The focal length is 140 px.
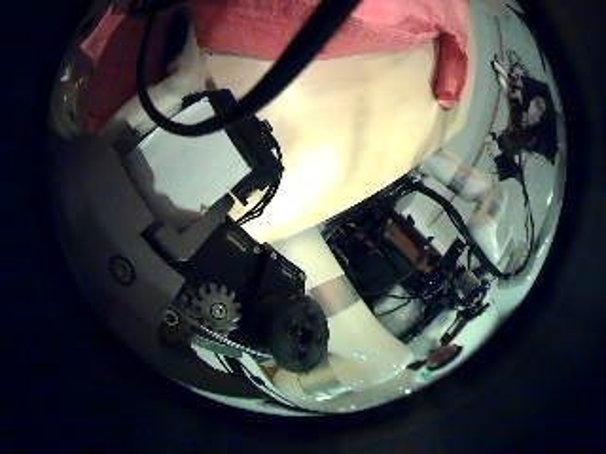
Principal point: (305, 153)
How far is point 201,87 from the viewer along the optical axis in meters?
0.064

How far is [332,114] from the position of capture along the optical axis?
11.1cm

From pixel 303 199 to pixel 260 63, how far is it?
0.130m

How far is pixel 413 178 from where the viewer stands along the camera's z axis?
40.0 cm

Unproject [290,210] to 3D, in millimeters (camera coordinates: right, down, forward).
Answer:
(-16, 63, 150)

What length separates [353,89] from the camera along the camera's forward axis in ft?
0.352

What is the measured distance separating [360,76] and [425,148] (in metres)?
0.259

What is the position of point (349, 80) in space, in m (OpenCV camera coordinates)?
(0.034, -0.057, 0.101)

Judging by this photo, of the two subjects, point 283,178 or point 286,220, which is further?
point 286,220

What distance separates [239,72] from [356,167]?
148 millimetres

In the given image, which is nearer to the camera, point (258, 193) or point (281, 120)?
point (281, 120)

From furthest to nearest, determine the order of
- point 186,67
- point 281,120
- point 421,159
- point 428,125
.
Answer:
point 421,159 → point 428,125 → point 281,120 → point 186,67

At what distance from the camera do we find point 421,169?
1.197 feet

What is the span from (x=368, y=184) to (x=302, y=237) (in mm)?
124

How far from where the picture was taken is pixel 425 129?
0.205m

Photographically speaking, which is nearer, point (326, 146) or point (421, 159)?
point (326, 146)

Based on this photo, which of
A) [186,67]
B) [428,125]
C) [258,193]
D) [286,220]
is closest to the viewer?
[186,67]

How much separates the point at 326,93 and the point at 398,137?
5.30 inches

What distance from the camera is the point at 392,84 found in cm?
12.2

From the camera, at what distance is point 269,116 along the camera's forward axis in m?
0.091

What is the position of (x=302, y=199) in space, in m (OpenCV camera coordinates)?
(-0.003, 0.049, 0.148)

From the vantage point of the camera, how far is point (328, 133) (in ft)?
0.389

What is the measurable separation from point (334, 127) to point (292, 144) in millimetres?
38
